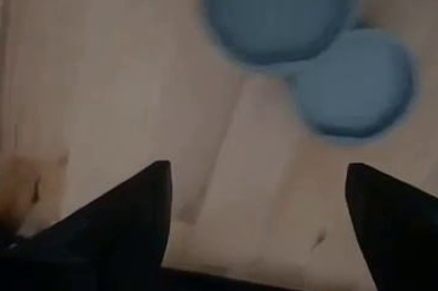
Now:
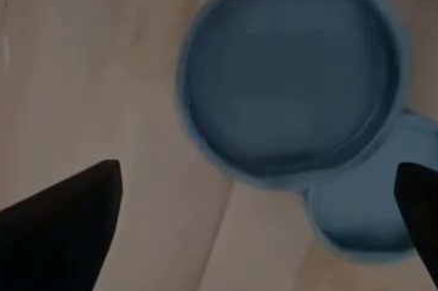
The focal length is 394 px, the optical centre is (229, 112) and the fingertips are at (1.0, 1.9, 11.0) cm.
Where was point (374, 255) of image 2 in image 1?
[344, 135]
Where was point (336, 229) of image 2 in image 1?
[317, 114]
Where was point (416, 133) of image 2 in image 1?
[378, 45]
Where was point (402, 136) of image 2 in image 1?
[364, 45]
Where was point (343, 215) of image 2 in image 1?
[323, 109]
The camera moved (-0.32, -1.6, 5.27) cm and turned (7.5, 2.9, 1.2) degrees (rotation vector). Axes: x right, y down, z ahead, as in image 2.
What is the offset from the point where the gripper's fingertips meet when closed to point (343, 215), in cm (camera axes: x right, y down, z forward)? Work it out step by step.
In image 1: (323, 109)
Lens distortion: small
Without the rotation = (323, 109) rotated by (-7.5, -2.9, -1.2) degrees = (303, 159)
Disparity in y = 159 - 215 = -56 px
Pixels from centre = 159 - 112 = 47 px
Depth = (focal length × move down - pixels from centre × move ahead) / disparity = (394 × (-1.6) - 47 × 5.27) / (-56) = (-630.4 - 247.69) / (-56) = -878.09 / (-56) = 15.7 cm
Right of the camera = (x - centre x) × depth / focal length = (343 - 229) × 15.7 / 394 = 4.5 cm
Down from the camera = (y - centre y) × depth / focal length = (215 - 112) × 15.7 / 394 = 4.1 cm
Offset = (right, down, depth) - fingertips = (4.5, 4.1, 15.7) - (1.0, 1.9, 11.0) = (3.5, 2.2, 4.7) cm
Between the fingers? no
